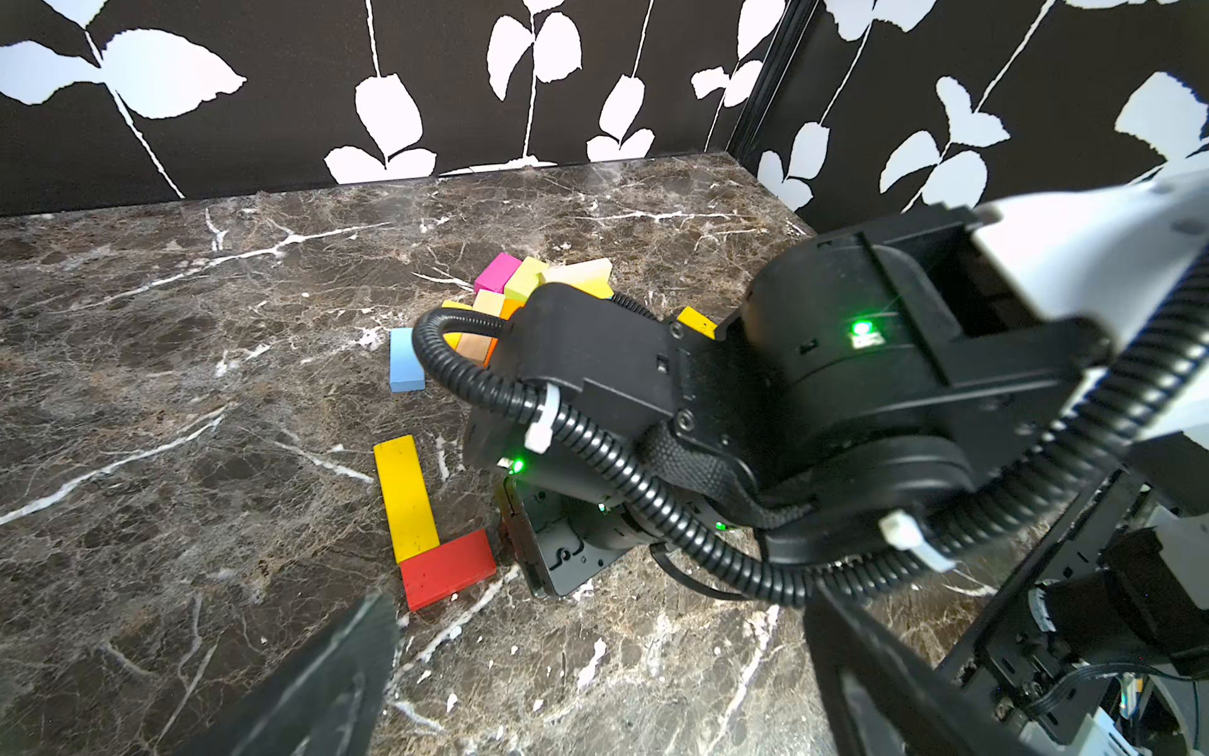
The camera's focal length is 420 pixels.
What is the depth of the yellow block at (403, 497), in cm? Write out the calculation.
Real size ≈ 8.8 cm
Opposite edges: (390, 440), (417, 553)
Size in pixels = √((417 - 390)² + (553 - 440)²) = 116 px
Distance from the camera = focal length × real size / size in pixels = 420 × 8.8 / 116 = 31.9 cm
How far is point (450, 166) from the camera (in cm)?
62.9
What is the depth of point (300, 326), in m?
0.403
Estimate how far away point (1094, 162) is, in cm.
49.7
